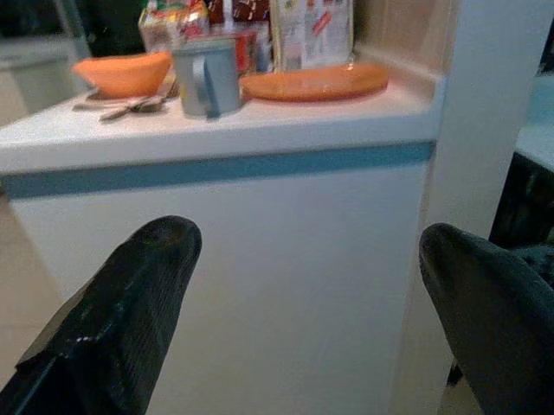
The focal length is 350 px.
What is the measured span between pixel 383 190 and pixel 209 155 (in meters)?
0.218

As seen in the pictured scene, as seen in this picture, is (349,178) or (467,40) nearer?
(467,40)

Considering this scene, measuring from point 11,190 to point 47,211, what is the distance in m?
0.046

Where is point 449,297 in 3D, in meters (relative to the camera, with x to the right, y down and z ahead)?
(0.042, 0.023, 0.088)

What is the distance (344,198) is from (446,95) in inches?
6.39

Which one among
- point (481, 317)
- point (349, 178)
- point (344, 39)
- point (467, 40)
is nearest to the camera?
point (481, 317)

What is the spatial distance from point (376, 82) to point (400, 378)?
528mm

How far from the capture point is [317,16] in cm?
63.1

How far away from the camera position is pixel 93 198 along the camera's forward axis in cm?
44.5

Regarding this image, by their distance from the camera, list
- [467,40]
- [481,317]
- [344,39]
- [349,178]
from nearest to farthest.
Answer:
[481,317] < [467,40] < [349,178] < [344,39]

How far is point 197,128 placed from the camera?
399mm

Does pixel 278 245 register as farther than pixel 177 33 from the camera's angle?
No

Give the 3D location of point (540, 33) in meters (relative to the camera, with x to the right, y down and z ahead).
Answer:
(0.254, -0.171, 0.349)

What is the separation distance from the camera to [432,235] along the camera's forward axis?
0.097m

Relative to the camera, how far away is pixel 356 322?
572 mm

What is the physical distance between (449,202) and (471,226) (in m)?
0.051

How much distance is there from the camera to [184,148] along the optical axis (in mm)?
401

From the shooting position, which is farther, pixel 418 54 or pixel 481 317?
pixel 418 54

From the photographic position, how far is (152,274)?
72 millimetres

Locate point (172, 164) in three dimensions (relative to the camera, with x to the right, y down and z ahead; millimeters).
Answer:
(-131, -50, 423)

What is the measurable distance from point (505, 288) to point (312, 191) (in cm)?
37.9

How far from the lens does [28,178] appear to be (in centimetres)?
42.9

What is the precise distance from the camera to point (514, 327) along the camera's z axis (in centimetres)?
6.4
